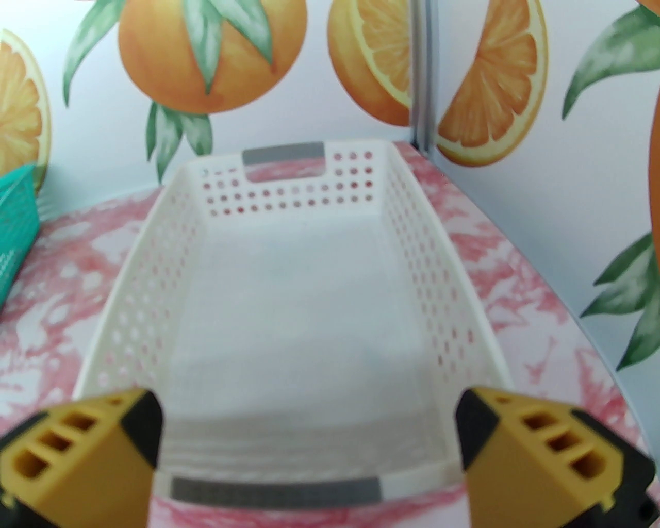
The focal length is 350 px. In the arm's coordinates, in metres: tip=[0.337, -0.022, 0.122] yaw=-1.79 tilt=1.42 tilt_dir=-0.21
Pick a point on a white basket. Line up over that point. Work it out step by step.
White basket: pixel (433, 288)
Where the gripper would land: (330, 494)
Gap right in the picture ~ 0.074 m
Gap up in the picture ~ 0.114 m
Picture right, in the arm's axes = (cos(yaw), sin(yaw)) = (cos(-1.79), sin(-1.79)) = (-0.217, -0.976)
Picture up, in the arm's axes = (-sin(yaw), cos(yaw)) = (0.976, -0.217)
Move = gap right * picture right + gap up * picture up = 0.074 * (-0.217, -0.976) + 0.114 * (0.976, -0.217) = (0.095, -0.097) m
Target = tip + move = (0.337, -0.022) + (0.095, -0.097) = (0.432, -0.119) m
Distance to move = sqrt(0.095**2 + (-0.097)**2) = 0.136 m
Lined up before the move (within 0.02 m)? 0.136 >= 0.02, so no
